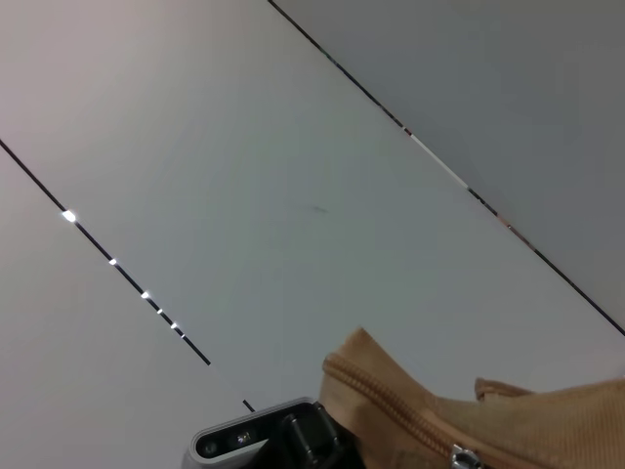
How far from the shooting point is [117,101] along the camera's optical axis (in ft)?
2.66

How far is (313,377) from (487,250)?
29.4 cm

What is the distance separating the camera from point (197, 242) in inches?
30.99

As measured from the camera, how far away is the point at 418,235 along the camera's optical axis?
2.669 feet

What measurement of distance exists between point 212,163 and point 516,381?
0.50m

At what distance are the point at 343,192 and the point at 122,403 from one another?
1.292 feet

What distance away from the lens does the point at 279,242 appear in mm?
796

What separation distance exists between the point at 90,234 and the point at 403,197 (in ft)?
1.38

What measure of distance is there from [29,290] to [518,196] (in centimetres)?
64.5

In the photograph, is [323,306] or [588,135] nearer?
[588,135]

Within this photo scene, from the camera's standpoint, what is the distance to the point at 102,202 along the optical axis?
786mm

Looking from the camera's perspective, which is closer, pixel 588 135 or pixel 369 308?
pixel 588 135

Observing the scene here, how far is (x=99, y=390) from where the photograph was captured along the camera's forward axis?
0.75 m

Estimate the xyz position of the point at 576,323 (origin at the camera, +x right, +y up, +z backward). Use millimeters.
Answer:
(349, -119, -809)

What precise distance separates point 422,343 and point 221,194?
336 millimetres

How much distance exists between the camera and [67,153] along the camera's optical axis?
79.3cm

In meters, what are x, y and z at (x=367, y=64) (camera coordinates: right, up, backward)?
(0.067, 0.235, -0.816)

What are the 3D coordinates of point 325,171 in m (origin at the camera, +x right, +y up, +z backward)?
(0.009, 0.089, -0.818)

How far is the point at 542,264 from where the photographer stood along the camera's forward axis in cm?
82.1

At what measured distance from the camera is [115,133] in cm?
80.3
